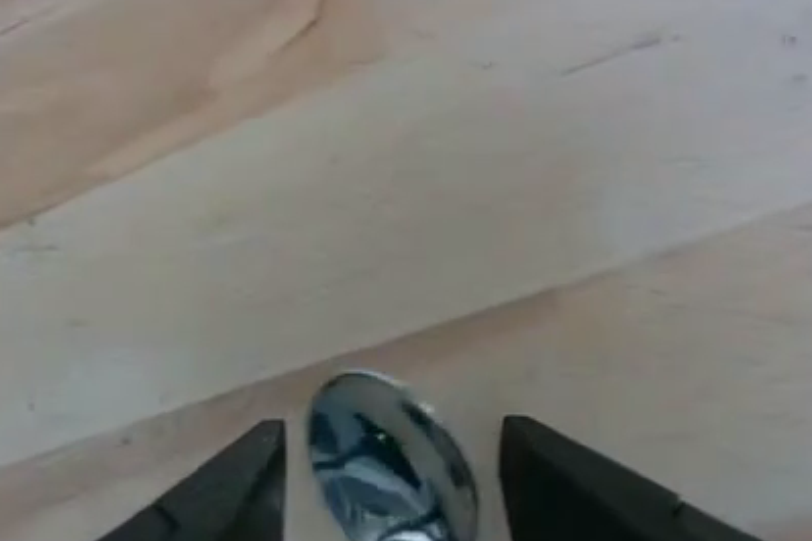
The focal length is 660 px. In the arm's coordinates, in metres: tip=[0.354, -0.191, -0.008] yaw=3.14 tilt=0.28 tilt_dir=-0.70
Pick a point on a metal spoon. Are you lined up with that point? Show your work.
Metal spoon: at (388, 490)
Going straight down, the gripper lands at: (395, 444)
Error right in the image ≈ 0.000 m
Error up in the image ≈ -0.007 m
Image right, in the arm's axes = (cos(yaw), sin(yaw)) = (cos(3.14), sin(3.14)) = (-1.000, 0.002)
Image up, in the arm's axes = (-sin(yaw), cos(yaw)) = (-0.002, -1.000)
Move = error right × image right + error up × image up = 0.000 × (-1.000, 0.002) + (-0.007) × (-0.002, -1.000) = (0.000, 0.007) m
Goal = tip + move = (0.354, -0.191) + (0.000, 0.007) = (0.354, -0.184) m
Distance to move = √(0.000² + 0.007²) = 0.007 m
Lined up (within 0.02 m)? 0.007 < 0.02, so yes
